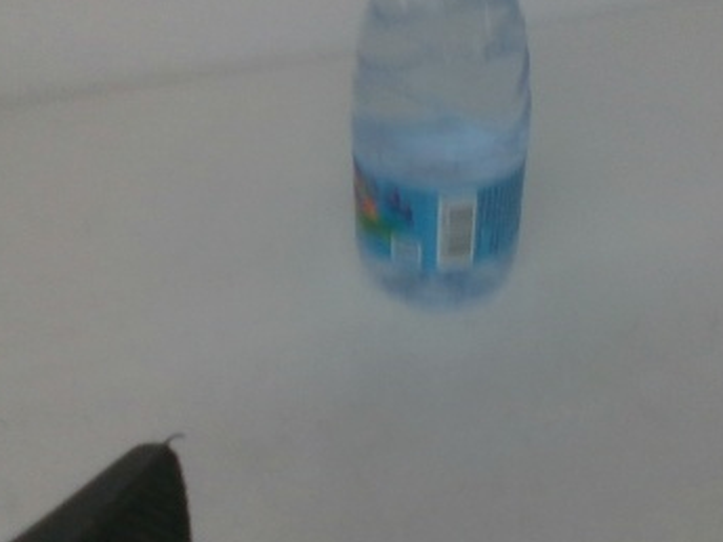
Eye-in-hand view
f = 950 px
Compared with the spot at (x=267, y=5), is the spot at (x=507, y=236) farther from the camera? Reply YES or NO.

NO

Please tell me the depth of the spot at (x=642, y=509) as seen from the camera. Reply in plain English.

From the viewpoint of this photo, the spot at (x=642, y=509) is 0.30 metres away.

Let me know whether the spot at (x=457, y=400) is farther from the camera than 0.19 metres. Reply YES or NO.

YES

